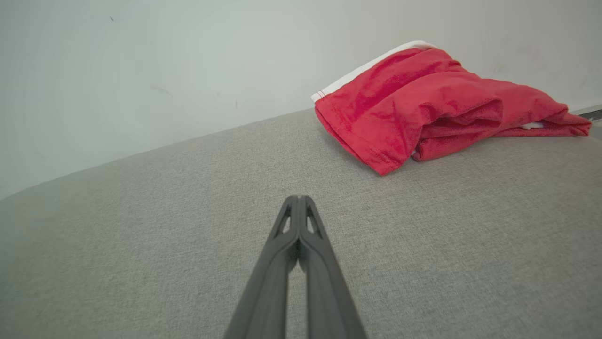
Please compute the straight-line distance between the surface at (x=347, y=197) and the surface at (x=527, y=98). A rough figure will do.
22 centimeters

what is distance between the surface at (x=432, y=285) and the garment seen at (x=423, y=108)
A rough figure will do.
14 centimeters

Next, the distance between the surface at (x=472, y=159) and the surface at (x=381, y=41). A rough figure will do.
43 centimeters

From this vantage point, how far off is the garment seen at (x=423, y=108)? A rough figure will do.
20 centimeters

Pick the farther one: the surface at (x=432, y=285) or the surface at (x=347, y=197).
The surface at (x=347, y=197)

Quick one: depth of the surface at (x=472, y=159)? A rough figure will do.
23 centimeters

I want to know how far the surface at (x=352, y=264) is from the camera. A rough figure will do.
17 centimeters

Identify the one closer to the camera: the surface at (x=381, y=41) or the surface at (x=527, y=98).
The surface at (x=527, y=98)

